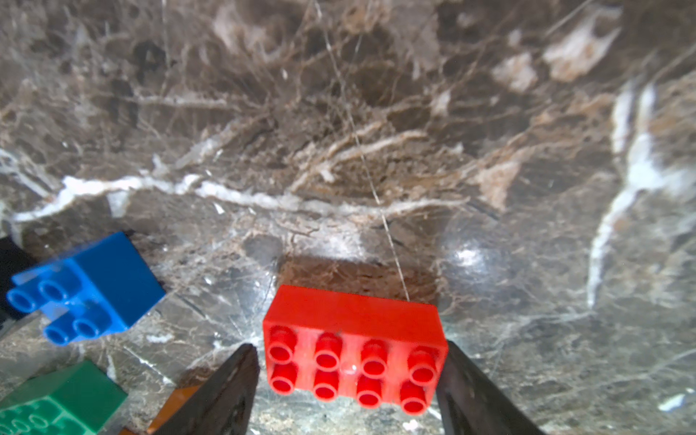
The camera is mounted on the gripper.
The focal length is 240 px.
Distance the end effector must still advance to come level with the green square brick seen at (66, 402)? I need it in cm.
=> 0.8 centimetres
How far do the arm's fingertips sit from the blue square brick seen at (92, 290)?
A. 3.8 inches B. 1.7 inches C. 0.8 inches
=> A.
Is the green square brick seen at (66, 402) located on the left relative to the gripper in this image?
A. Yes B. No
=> A.
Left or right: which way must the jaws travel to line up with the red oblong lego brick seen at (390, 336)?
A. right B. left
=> A.
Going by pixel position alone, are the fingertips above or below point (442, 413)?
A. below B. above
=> B.
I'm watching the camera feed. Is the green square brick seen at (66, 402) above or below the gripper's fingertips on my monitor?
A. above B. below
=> B.
